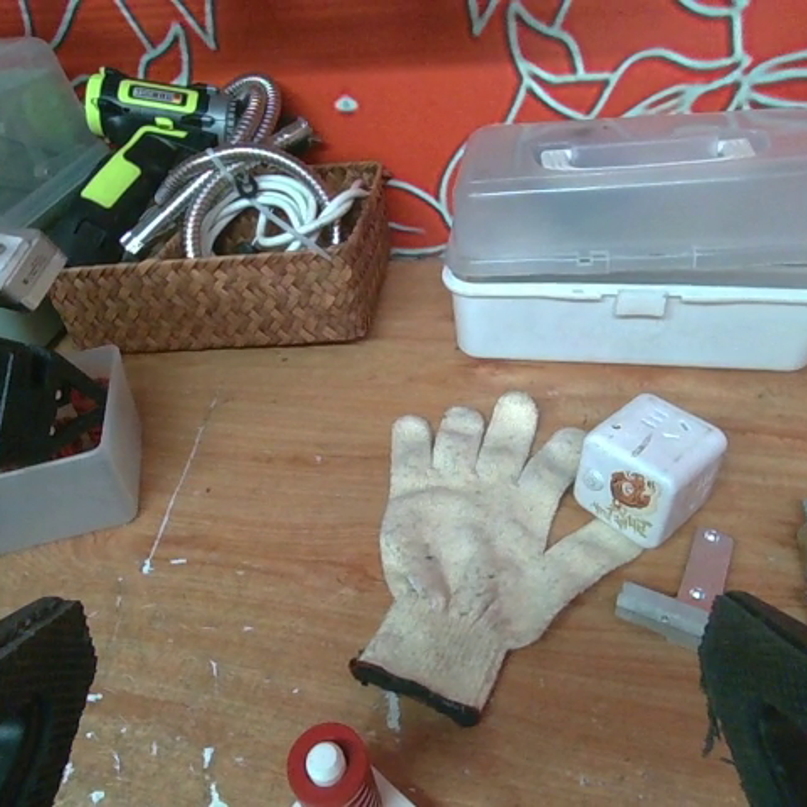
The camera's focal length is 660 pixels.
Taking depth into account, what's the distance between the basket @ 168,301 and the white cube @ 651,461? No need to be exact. 37 cm or so.
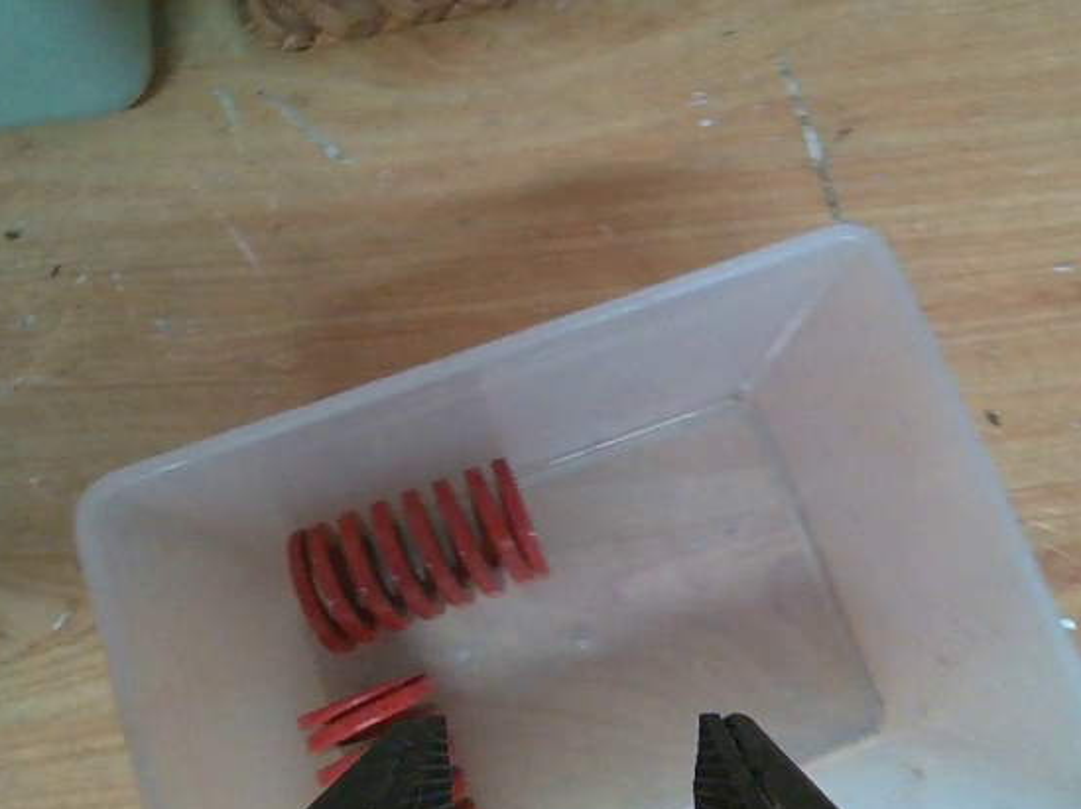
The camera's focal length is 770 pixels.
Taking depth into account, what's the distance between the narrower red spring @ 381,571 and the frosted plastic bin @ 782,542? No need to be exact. 10 cm or so.
